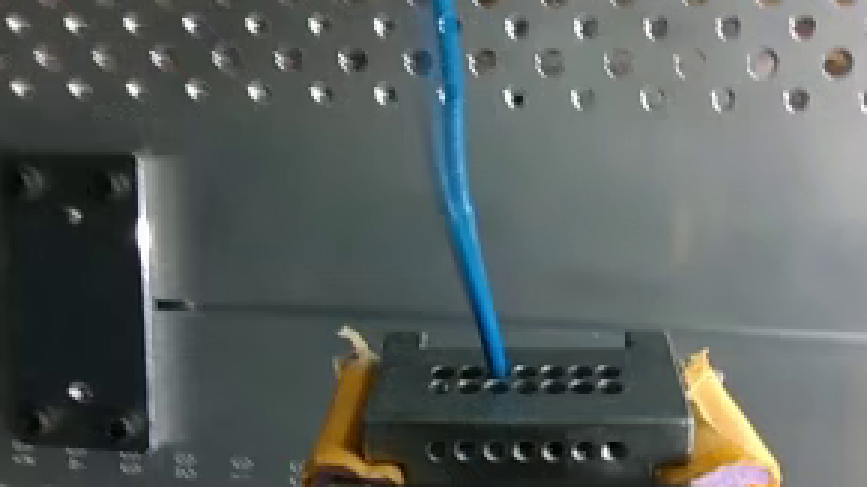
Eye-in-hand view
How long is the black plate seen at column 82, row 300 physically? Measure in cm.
9.7 centimeters
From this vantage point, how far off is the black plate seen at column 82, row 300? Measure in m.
0.294 meters
